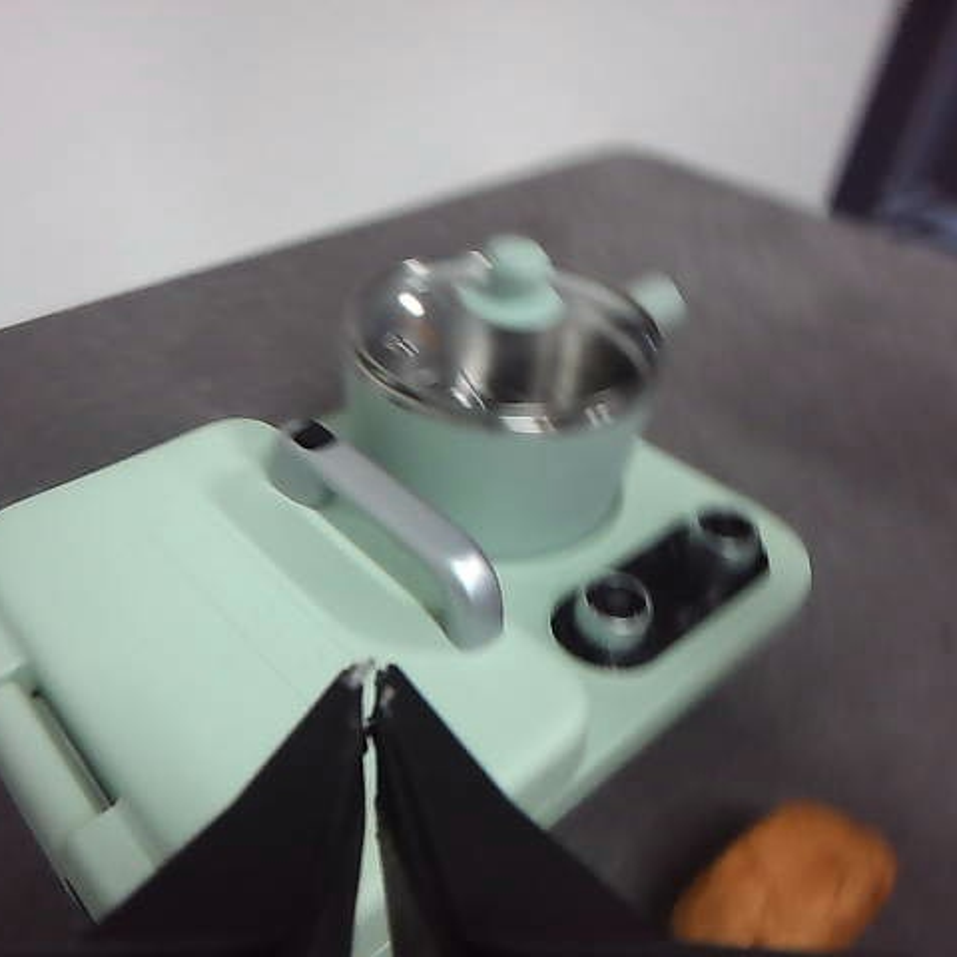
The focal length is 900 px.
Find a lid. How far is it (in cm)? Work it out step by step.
Location: (489, 337)
Opposite edges: (359, 295), (655, 369)
Size in the image = √((655 − 359)² + (369 − 295)²) = 305 px
Actual size ≈ 15.7 cm
Depth = focal length × actual size / size in the image = 900 × 15.7 / 305 = 46.3 cm
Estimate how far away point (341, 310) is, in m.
0.761
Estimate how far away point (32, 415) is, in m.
0.632
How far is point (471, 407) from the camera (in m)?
0.405
